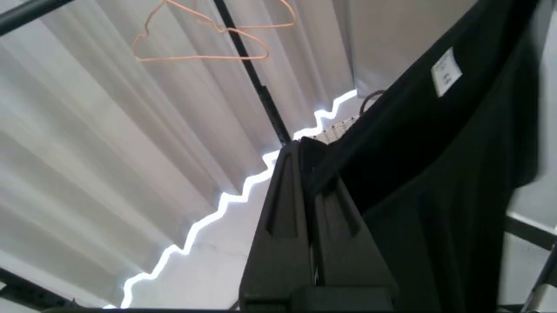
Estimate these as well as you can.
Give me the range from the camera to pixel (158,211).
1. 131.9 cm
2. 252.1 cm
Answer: 1. 131.9 cm
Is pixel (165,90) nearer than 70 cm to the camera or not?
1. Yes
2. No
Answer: 2. No
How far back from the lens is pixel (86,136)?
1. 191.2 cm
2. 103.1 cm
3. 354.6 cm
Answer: 2. 103.1 cm
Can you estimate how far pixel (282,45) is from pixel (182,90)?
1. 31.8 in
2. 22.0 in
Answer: 2. 22.0 in
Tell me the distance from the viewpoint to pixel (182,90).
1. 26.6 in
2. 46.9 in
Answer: 2. 46.9 in
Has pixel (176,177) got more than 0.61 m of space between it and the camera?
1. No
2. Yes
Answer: 2. Yes
